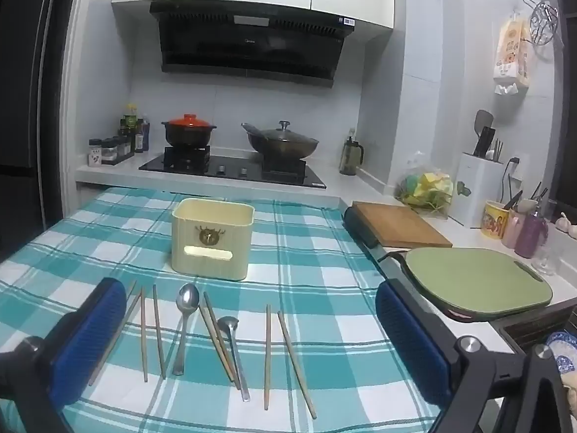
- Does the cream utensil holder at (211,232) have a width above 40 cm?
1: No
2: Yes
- 1
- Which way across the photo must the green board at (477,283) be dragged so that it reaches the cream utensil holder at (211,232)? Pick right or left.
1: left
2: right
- 1
